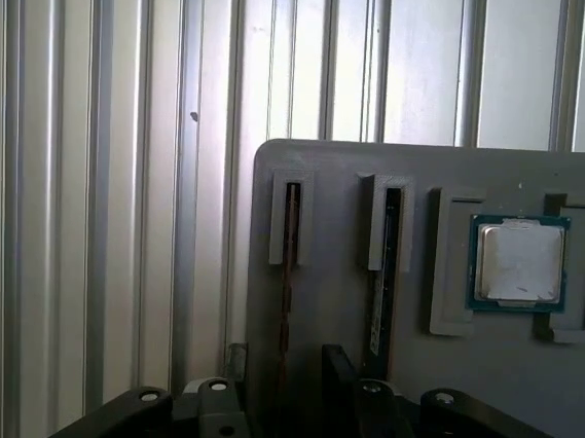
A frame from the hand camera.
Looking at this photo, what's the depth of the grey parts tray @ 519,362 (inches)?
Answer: 6.6 in.
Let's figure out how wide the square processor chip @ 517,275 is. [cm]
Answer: 3.4 cm.
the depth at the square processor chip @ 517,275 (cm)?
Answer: 15.4 cm.
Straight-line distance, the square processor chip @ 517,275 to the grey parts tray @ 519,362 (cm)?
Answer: 4.1 cm.
